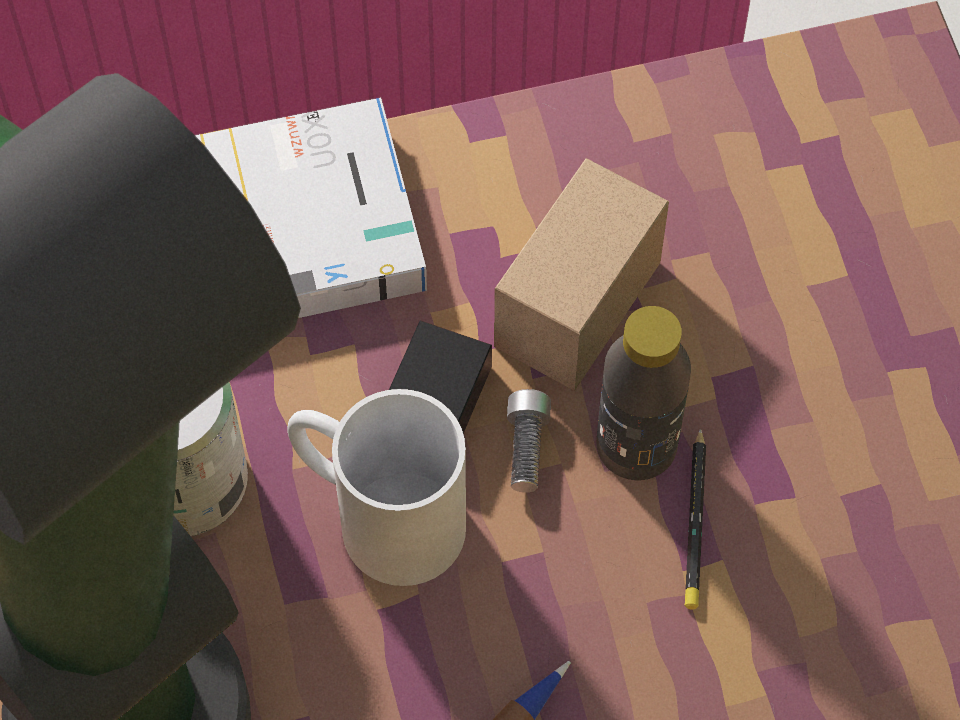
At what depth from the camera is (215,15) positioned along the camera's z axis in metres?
1.836

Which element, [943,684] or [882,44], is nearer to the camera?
[943,684]

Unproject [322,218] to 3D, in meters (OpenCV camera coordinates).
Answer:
(-0.093, -0.084, 1.411)

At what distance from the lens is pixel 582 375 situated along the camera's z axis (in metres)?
1.388

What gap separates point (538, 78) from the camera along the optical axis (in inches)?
79.92

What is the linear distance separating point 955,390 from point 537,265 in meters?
0.259

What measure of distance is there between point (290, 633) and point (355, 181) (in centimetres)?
27.8

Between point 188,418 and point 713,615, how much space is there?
312 mm

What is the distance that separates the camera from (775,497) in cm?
136.1

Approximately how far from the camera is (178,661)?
1136 mm

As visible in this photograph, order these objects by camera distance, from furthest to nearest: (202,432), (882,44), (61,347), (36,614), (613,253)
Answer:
(882,44), (613,253), (202,432), (36,614), (61,347)

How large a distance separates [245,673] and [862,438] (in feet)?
1.240

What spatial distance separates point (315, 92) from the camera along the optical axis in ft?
6.441

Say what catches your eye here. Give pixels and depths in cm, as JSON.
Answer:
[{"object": "pencil", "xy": [695, 523], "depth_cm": 134.6}, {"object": "box", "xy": [579, 273], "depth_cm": 134.3}]

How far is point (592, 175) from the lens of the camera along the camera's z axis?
4.500ft

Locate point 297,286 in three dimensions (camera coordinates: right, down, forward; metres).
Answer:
(-0.106, -0.043, 1.390)

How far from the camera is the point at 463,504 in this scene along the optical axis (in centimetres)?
130.0

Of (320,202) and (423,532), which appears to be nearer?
(423,532)
